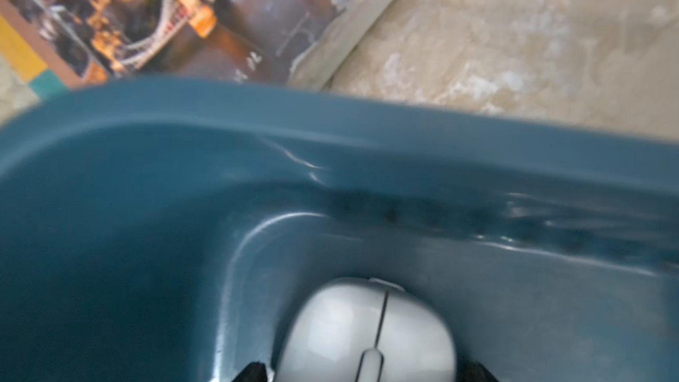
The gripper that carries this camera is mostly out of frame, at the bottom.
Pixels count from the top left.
The gripper-frame move from the fingertips to the grey mouse at x=360, y=364 is 0.002 m to the left, 0.020 m up and 0.009 m back.
